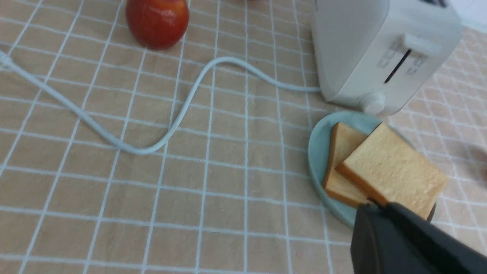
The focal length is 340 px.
Q1. distance camera the toast at (391, 171)
Tell me briefly.
A1. That's 16.6 inches.

Q2. Let's figure out how wide the toast at (391, 171) is. Tell me briefly.
A2. 4.4 inches

